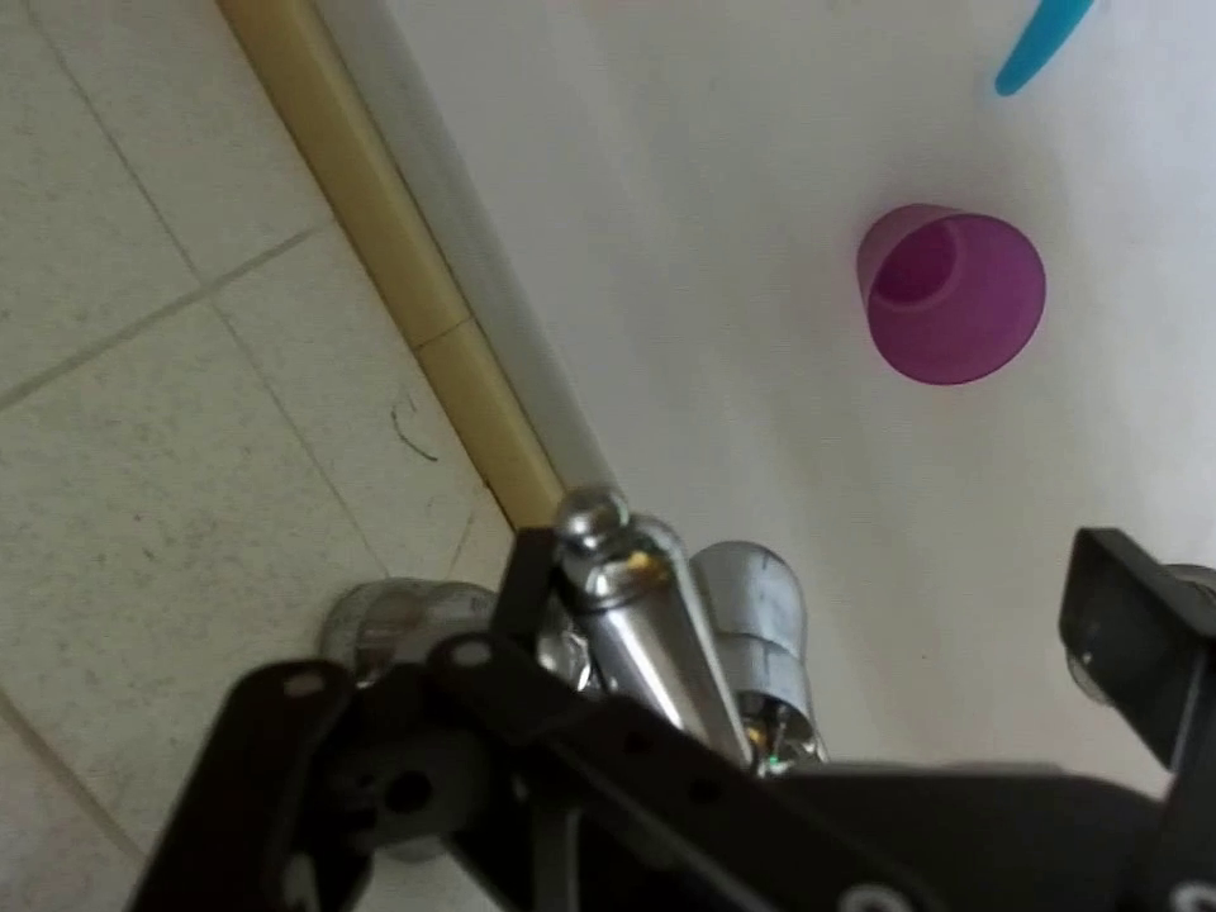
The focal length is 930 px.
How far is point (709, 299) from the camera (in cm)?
49.4
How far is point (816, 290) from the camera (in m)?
0.490
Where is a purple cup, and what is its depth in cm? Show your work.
Position in the image: (951, 270)
Endpoints: (861, 294), (1044, 294)
Apparent span = 1044 - 861 = 183 px
Physical span ≈ 8.0 cm
Depth = focal length · physical span / apparent span = 930 · 8.0 / 183 = 40.7 cm
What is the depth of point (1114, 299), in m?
0.486
